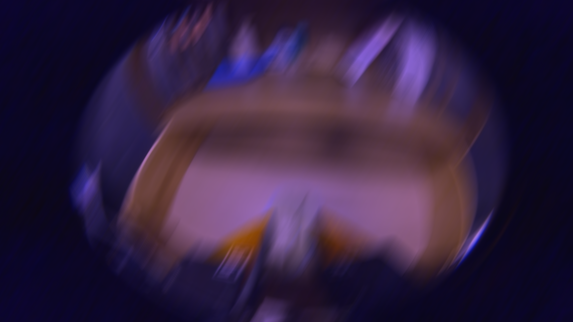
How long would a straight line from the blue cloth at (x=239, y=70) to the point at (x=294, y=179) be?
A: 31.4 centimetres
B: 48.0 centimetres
A
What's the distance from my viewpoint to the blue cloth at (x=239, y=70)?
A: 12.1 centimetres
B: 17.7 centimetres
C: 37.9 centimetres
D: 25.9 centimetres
D
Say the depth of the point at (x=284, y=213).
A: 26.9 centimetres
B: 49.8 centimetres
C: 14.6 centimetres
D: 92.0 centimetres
C
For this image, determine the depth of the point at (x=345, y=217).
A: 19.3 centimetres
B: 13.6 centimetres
A
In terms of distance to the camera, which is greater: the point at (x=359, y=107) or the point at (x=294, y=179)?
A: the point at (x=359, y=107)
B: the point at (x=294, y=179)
B
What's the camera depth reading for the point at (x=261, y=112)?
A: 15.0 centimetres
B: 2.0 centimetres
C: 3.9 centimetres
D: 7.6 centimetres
A
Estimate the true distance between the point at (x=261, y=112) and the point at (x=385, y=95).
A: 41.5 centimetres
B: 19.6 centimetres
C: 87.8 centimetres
B
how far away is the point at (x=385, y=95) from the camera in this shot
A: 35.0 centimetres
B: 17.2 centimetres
B
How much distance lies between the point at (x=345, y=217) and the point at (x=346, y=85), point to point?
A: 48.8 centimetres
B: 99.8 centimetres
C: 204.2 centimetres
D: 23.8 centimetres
D
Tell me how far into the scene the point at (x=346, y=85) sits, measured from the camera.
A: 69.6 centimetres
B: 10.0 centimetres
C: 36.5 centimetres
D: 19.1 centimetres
D
